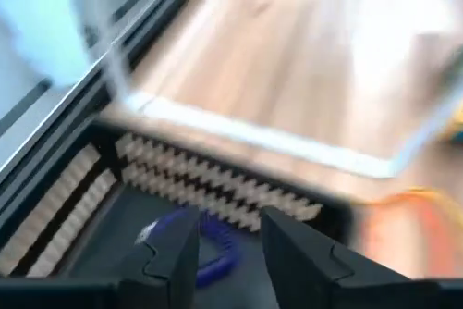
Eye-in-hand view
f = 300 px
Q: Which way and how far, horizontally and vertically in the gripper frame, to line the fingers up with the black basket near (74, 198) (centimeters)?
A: left by 8.8 cm, down by 2.2 cm
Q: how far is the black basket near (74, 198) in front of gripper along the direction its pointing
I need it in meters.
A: 0.065 m
